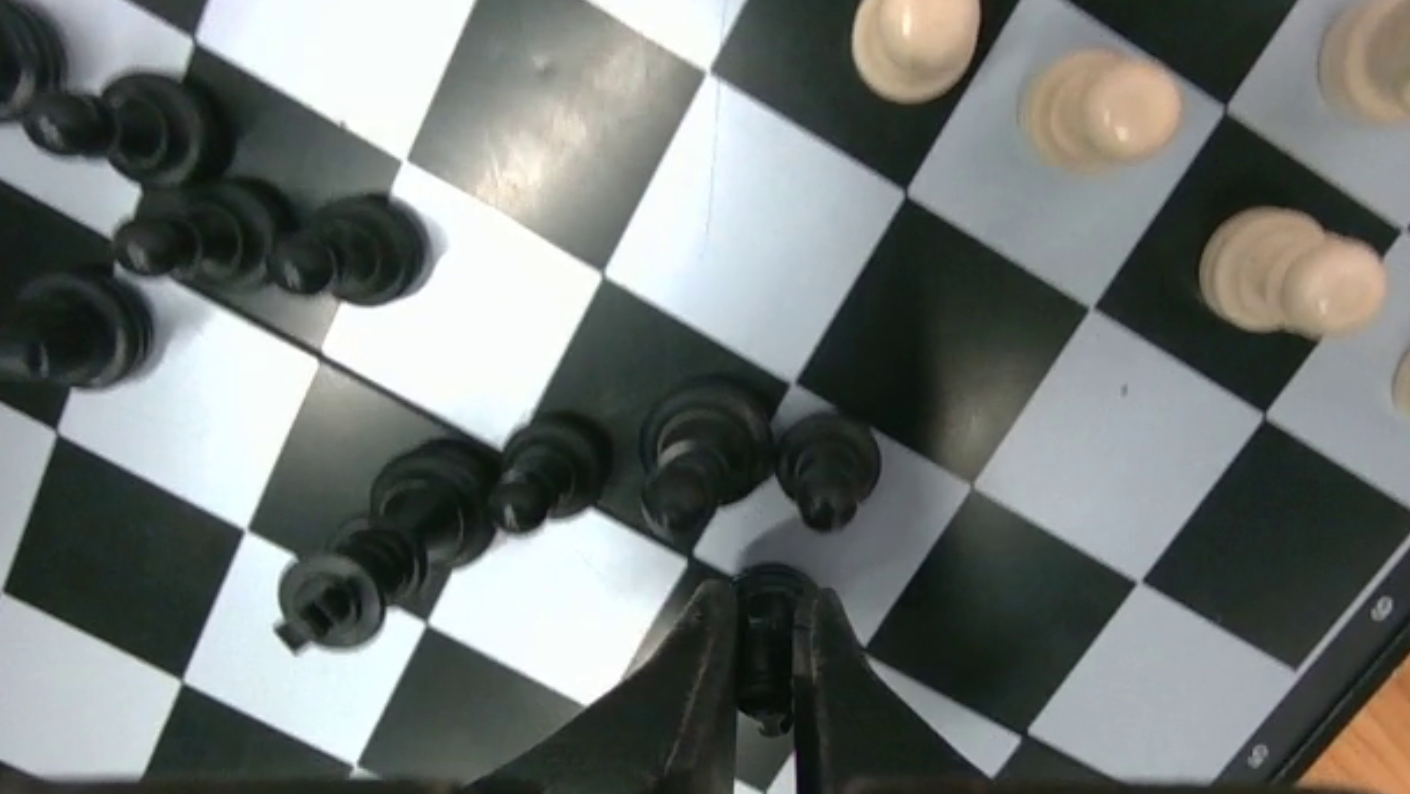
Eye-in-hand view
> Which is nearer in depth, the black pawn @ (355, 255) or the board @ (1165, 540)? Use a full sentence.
The black pawn @ (355, 255) and the board @ (1165, 540) differ in depth, and the closer of them is the black pawn.
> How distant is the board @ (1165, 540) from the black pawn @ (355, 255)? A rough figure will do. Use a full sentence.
As the crow flies, the black pawn @ (355, 255) to the board @ (1165, 540) is 0.12 meters.
